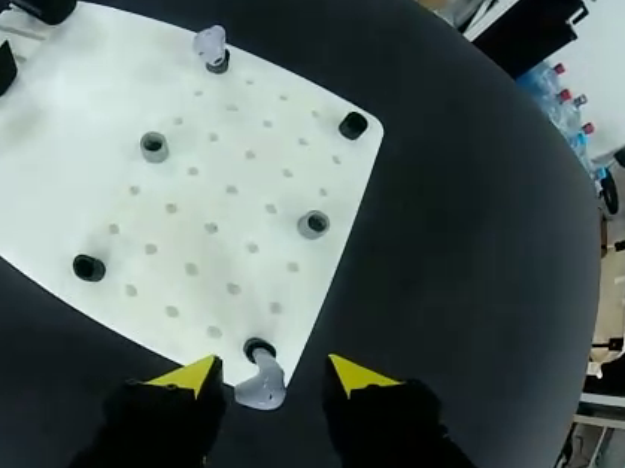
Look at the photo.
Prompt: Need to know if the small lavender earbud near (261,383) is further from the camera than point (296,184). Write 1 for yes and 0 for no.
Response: 0

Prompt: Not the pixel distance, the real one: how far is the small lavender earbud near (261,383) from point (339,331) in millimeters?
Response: 59

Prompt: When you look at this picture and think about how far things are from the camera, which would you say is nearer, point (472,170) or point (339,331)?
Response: point (339,331)

